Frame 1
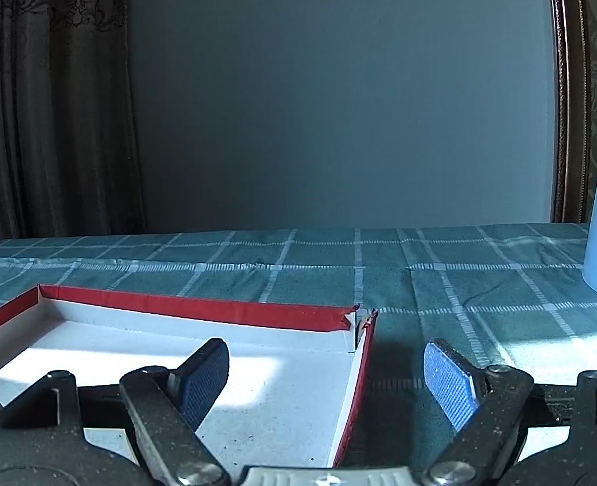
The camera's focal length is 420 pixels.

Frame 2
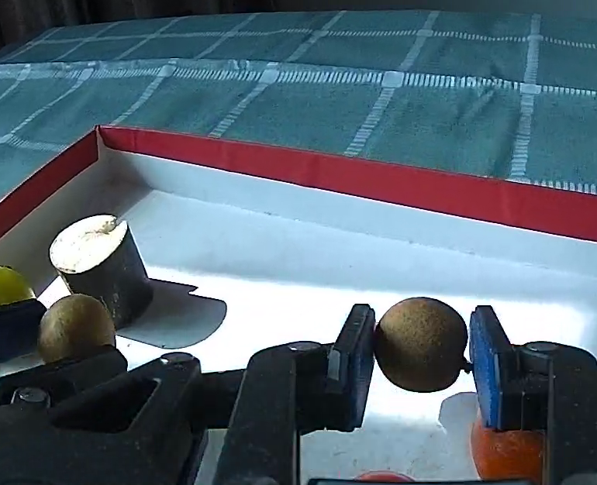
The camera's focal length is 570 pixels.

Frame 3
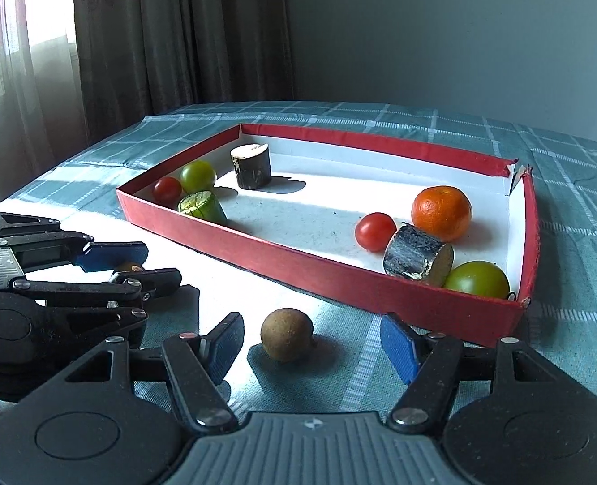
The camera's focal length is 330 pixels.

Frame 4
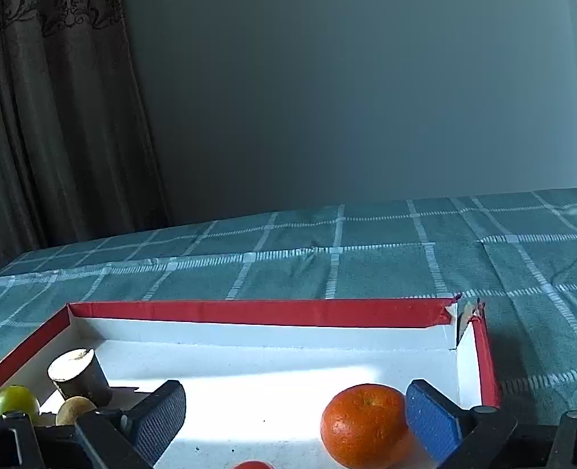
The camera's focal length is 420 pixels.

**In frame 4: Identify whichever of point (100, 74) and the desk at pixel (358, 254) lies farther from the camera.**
point (100, 74)

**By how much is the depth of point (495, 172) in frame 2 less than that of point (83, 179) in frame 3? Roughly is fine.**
12 cm

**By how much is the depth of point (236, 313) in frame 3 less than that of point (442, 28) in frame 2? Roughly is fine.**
32 cm

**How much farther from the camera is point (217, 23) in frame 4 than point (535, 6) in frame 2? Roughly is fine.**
17 cm

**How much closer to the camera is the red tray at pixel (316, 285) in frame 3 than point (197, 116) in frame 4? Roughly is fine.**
102 cm

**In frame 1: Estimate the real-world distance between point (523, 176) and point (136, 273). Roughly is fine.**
around 88 cm

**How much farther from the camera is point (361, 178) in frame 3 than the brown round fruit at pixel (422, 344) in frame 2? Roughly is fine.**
18 cm

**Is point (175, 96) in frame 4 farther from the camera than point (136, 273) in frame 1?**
yes

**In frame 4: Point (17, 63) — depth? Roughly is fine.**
around 83 cm

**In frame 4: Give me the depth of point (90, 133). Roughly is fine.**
around 110 cm

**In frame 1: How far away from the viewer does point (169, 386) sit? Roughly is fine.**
around 10 cm

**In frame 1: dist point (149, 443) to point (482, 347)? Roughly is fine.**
around 29 cm

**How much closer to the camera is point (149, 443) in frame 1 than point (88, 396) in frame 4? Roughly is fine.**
17 cm

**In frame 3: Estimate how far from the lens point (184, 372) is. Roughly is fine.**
around 7 cm

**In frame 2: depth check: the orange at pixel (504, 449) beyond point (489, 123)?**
no

